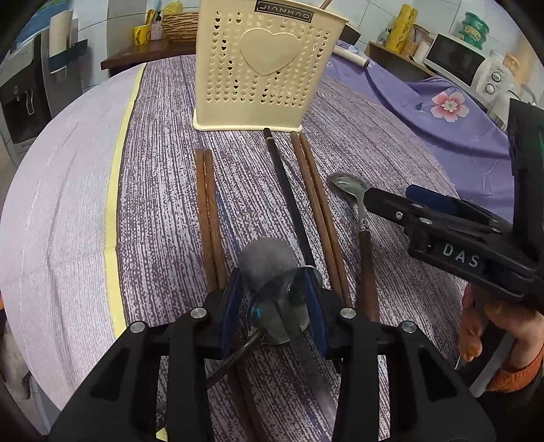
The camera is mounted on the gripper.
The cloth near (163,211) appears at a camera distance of 143mm.
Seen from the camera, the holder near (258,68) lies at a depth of 162mm.
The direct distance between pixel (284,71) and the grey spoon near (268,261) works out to 180mm.
